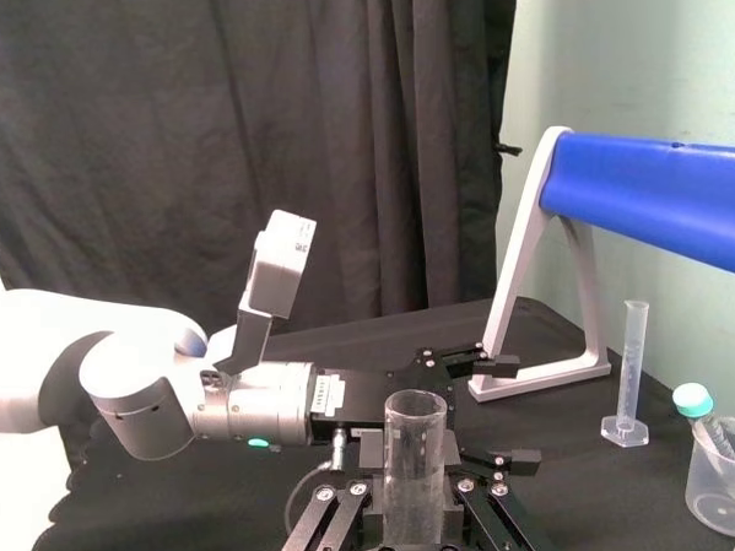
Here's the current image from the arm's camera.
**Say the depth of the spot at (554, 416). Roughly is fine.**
48 cm

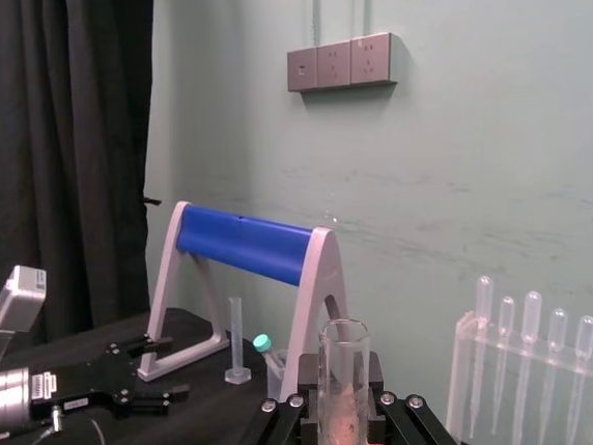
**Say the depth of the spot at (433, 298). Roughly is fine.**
79 cm

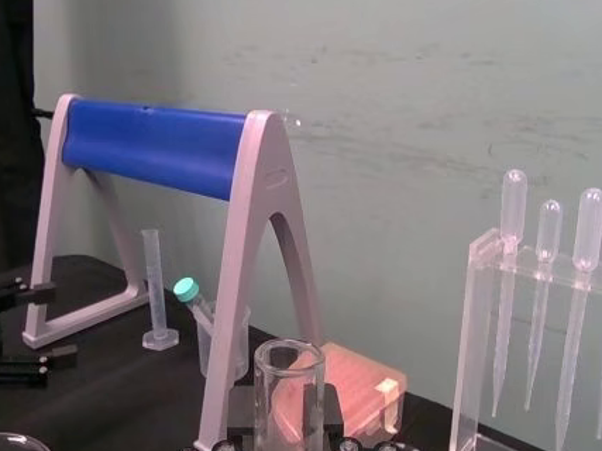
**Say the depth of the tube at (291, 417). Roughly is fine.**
14 cm

